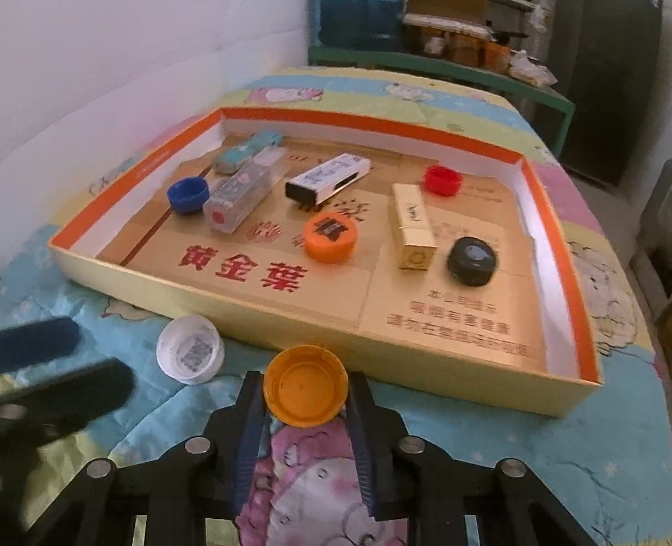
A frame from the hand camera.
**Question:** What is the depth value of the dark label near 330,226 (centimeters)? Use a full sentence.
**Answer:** From where the picture was taken, the dark label near 330,226 is about 18.8 centimeters away.

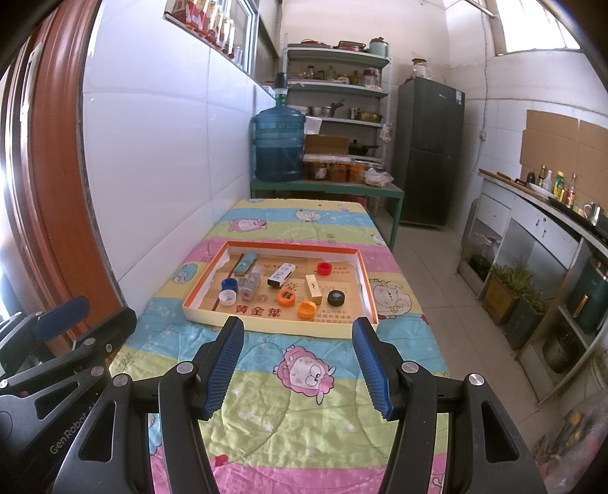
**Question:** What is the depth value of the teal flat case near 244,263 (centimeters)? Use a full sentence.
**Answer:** From where the picture was taken, the teal flat case near 244,263 is about 47.2 centimeters away.

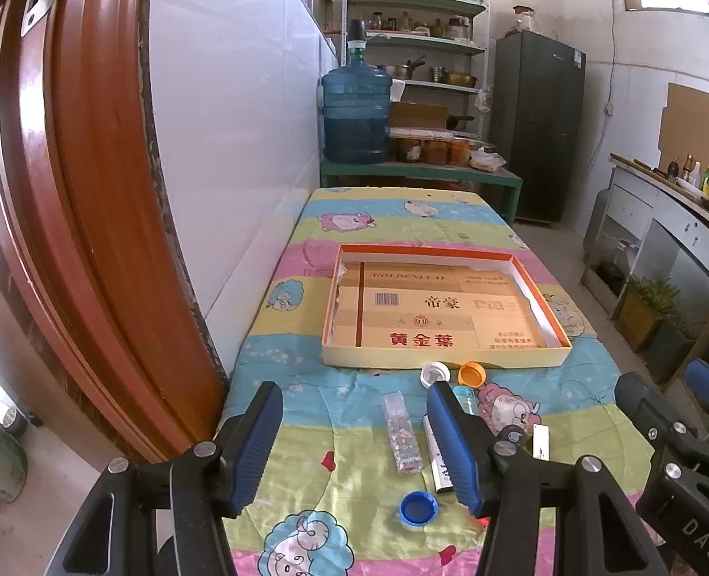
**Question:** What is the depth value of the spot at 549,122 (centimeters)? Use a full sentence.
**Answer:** From where the picture was taken, the spot at 549,122 is about 164.8 centimeters away.

